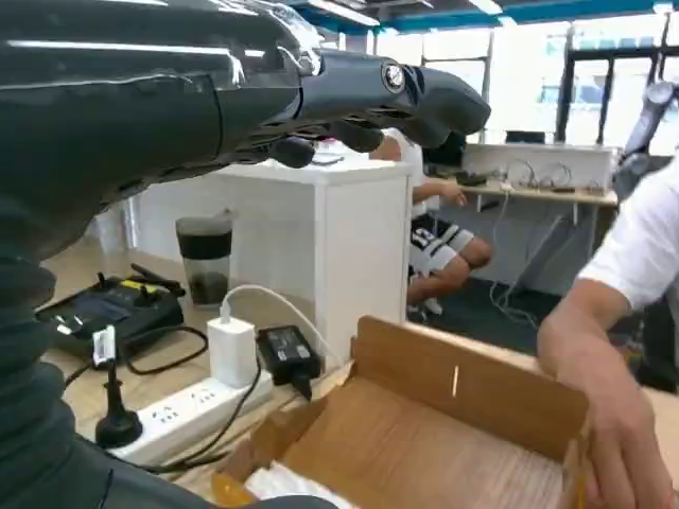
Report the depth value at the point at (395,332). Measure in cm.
I'd say 38.5 centimetres.
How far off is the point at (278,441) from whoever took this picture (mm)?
348 millimetres or so.
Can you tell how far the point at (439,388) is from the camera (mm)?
It's about 374 millimetres away.
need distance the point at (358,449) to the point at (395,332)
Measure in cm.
About 9.7 centimetres, straight-line.
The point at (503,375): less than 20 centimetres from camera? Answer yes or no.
no
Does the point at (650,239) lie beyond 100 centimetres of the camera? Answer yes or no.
no
